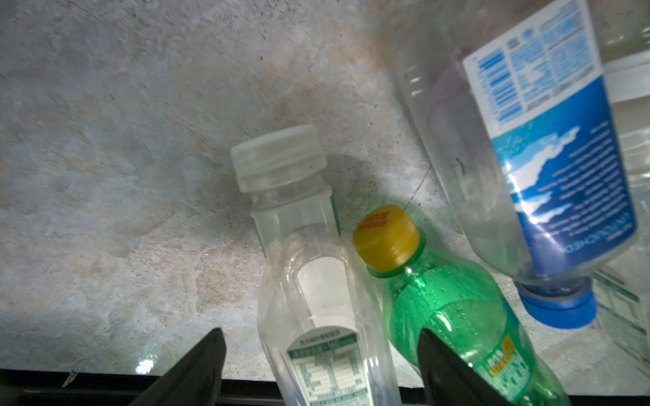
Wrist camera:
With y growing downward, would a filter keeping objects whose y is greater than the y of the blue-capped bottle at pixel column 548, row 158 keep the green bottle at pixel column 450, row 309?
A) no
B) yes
B
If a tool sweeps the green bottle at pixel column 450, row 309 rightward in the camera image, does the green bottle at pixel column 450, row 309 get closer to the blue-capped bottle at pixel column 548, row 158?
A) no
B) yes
B
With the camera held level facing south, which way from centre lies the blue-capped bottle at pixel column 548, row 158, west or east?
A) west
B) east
A
